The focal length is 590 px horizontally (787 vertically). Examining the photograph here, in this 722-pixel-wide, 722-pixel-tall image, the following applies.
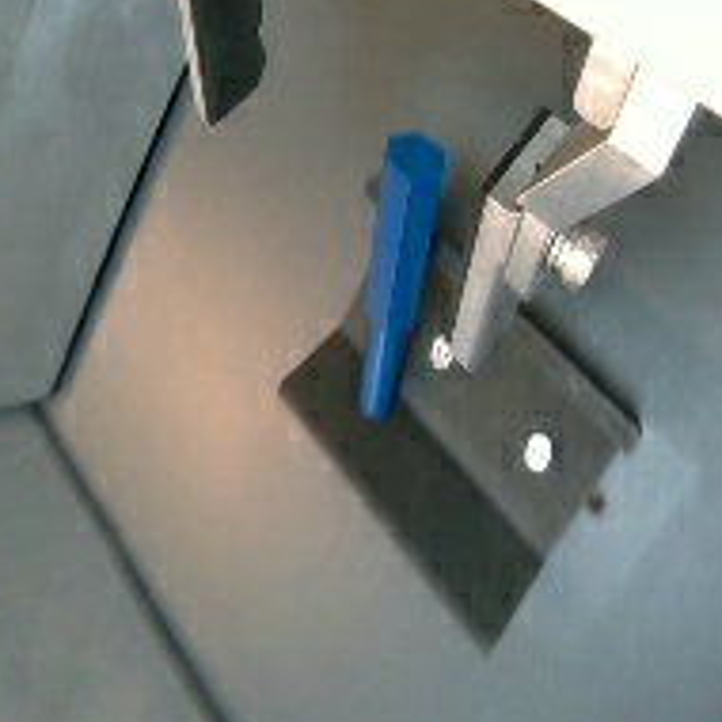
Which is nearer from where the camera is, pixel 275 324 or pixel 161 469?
pixel 275 324

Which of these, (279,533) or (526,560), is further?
(279,533)

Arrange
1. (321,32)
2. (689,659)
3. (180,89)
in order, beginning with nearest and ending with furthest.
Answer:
(689,659)
(321,32)
(180,89)

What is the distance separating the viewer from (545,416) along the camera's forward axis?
25.3cm

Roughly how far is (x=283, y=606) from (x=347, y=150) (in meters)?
0.180

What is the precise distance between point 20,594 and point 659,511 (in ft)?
1.100

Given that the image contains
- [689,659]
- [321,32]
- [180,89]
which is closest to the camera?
[689,659]

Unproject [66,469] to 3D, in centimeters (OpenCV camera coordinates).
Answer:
(-19.3, 5.3, 37.4)

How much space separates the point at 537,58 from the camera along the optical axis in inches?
10.11

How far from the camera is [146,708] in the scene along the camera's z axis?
12.73 inches

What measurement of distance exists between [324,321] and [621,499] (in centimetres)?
14.4

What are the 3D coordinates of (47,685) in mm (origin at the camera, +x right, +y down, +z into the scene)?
(-174, 136, 320)

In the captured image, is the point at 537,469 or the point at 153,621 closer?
the point at 537,469

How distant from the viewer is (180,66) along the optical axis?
1.060ft

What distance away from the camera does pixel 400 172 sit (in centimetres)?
19.3

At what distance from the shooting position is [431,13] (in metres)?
0.274

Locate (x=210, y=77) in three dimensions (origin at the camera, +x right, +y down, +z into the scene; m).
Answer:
(-0.040, -0.057, 0.153)

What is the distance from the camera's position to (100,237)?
34.6 centimetres

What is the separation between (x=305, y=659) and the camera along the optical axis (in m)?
0.310

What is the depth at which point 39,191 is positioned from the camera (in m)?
0.329

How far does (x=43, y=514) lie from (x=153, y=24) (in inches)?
9.20

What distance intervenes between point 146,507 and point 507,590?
21.6 cm

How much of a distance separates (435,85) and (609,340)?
0.114 m
